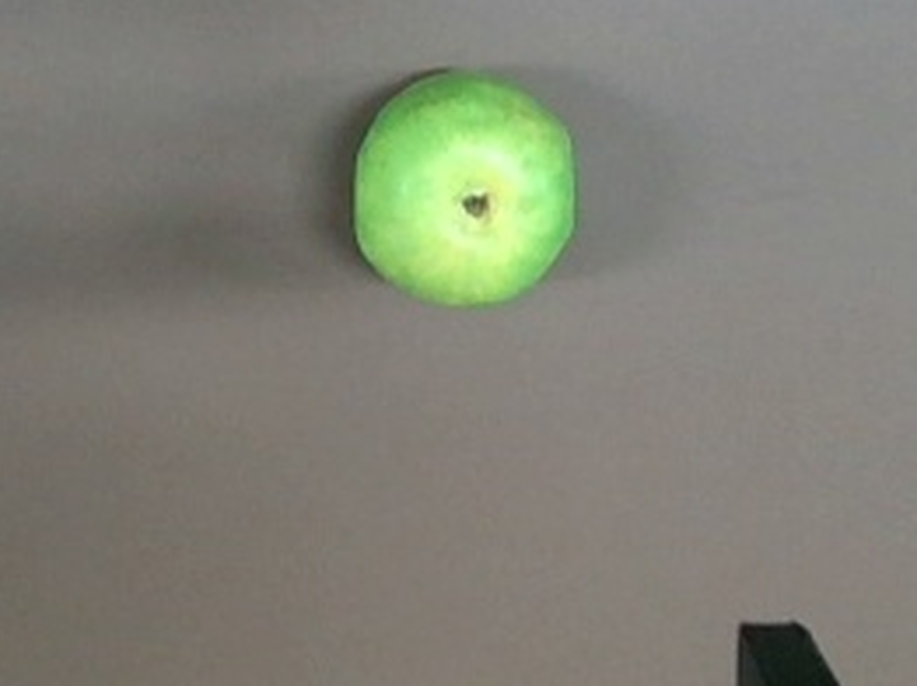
Tell me how wide the apple is. Round it. Reply in plain English.
=> Close to 7 cm.
